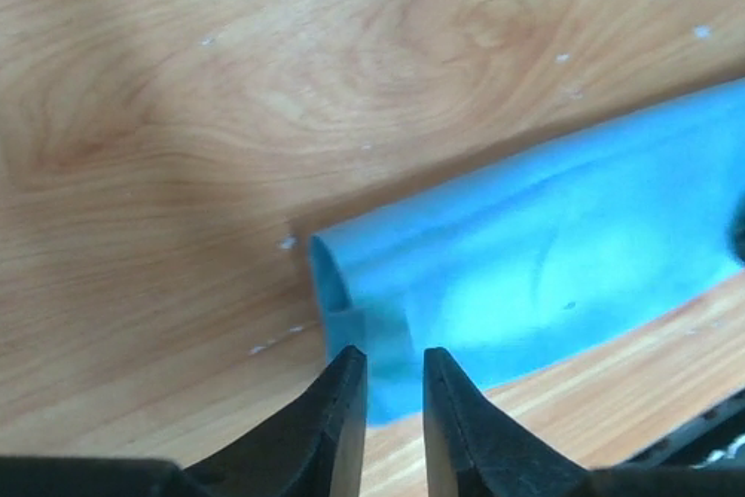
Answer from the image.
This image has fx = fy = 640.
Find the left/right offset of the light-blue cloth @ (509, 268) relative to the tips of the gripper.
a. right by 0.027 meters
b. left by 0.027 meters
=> a
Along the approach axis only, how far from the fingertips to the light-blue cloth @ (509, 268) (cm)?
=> 1.9 centimeters.
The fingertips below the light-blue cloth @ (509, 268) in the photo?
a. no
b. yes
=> b
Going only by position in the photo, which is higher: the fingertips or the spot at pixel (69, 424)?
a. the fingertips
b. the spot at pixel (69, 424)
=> a
